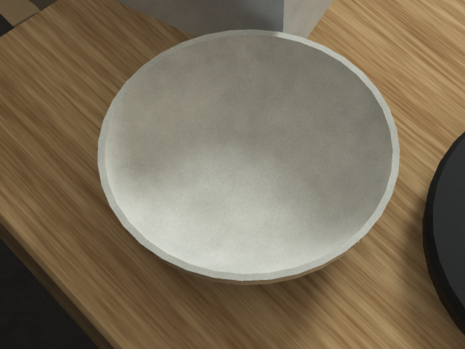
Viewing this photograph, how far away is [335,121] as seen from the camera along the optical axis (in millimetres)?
497

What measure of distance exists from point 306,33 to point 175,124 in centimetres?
8.4

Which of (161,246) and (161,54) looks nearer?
(161,246)

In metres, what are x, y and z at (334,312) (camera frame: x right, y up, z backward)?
(0.042, -0.057, -0.461)

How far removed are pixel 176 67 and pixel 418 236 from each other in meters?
0.131

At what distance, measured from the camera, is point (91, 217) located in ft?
1.599

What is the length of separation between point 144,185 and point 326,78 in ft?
0.312

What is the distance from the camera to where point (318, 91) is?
50.1 cm

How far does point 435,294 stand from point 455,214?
0.115 ft

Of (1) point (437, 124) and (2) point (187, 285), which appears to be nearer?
(2) point (187, 285)

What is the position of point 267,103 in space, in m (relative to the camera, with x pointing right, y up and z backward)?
(0.016, 0.033, -0.509)

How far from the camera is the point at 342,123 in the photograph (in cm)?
49.5

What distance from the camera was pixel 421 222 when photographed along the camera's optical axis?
1.585 feet

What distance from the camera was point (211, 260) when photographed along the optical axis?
0.464 meters

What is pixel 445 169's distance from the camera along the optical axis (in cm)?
48.1

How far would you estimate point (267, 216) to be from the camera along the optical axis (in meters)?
0.481

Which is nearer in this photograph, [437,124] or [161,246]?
[161,246]

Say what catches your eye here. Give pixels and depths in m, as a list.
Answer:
- bowl [248, 156]: 0.498 m
